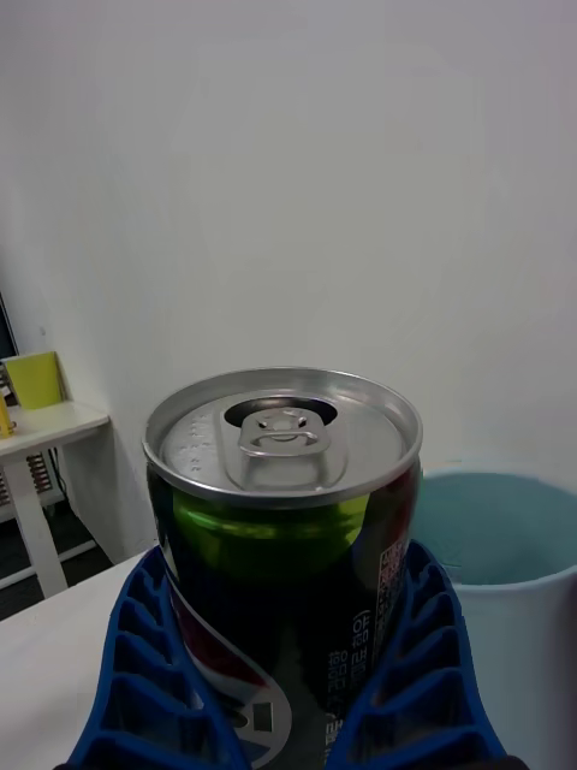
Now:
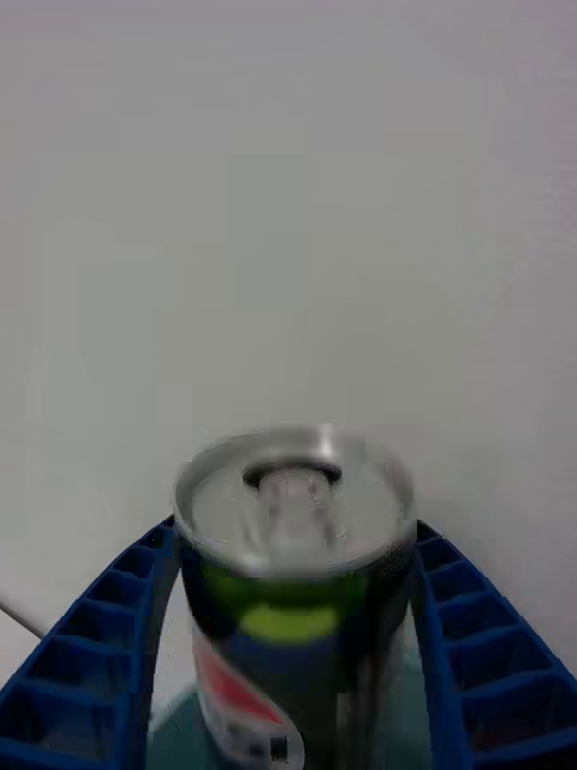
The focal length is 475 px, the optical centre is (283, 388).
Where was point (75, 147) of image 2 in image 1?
[353, 219]
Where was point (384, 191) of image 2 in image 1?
[508, 225]
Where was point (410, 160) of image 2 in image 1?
[519, 211]
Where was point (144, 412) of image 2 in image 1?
[379, 357]
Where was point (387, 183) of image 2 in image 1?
[510, 221]
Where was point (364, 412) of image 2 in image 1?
[504, 332]
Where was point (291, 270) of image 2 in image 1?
[465, 266]
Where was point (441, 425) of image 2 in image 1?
[542, 332]
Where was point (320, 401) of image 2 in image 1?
[480, 331]
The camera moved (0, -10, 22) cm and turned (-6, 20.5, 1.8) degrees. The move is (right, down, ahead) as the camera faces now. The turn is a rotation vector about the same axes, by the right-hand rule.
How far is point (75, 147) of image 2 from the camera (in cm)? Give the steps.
In image 1: (353, 219)
Lens distortion: small
Corrected for the turn = (353, 219) rotated by (6, -20.5, -1.8) degrees = (174, 158)
Disparity in x = 174 − 75 = 99 px
Pixels from centre = 174 − 283 = -109 px
Depth = (focal length × move right − pixels from centre × move ahead) / disparity = (475 × 0 − (-109) × 22) / 99 = (0 − (-2398)) / 99 = 2398 / 99 = 24.2 cm
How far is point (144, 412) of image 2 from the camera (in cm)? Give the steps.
In image 1: (379, 357)
Lens distortion: small
Corrected for the turn = (379, 357) rotated by (6, -20.5, -1.8) degrees = (205, 306)
Disparity in y = 306 − 412 = -106 px
Pixels from centre = 306 − 388 = -82 px
Depth = (focal length × move down − pixels from centre × move ahead) / disparity = (475 × (-10) − (-82) × 22) / (-106) = (-4750 − (-1804)) / (-106) = -2946 / (-106) = 27.8 cm
